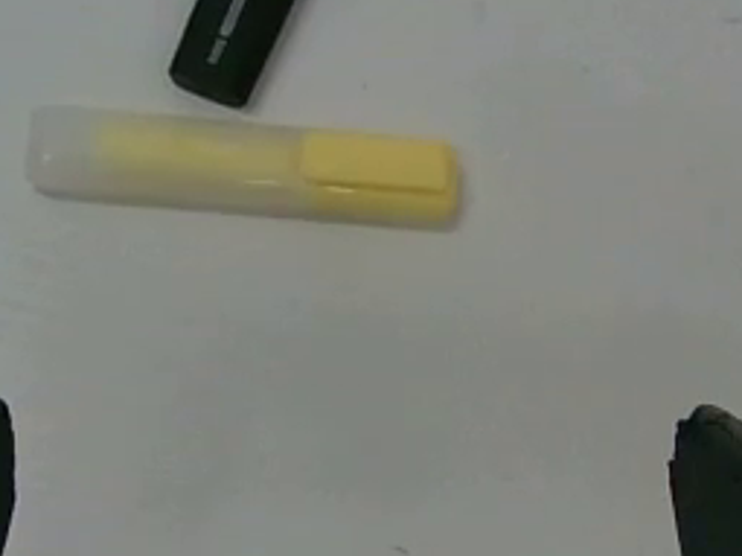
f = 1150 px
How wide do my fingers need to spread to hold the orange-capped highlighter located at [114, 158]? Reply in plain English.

A gripper closing on the orange-capped highlighter located at [114, 158] needs an opening of about 2.4 centimeters.

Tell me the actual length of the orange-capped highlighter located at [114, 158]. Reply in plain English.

At its longest, the orange-capped highlighter located at [114, 158] measures roughly 11.8 centimeters.

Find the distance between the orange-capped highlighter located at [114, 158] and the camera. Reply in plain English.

The z-distance from the camera to the orange-capped highlighter located at [114, 158] is 30.9 centimeters.

